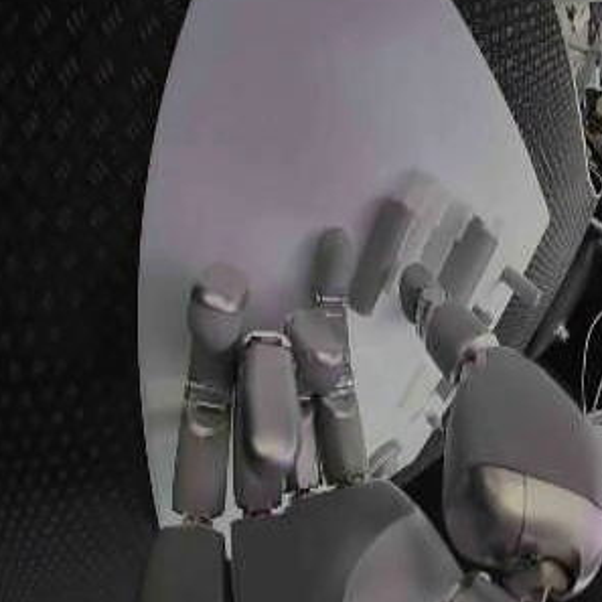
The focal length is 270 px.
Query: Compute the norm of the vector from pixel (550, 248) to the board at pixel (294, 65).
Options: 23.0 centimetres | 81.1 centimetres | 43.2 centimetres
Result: 43.2 centimetres
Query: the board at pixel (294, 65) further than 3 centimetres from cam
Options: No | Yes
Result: Yes
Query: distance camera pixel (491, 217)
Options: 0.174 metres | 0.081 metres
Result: 0.174 metres
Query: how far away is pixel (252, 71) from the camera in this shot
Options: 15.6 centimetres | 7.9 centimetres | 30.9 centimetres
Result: 7.9 centimetres
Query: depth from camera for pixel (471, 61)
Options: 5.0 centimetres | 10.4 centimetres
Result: 10.4 centimetres
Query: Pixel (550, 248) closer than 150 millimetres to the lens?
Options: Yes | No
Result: No
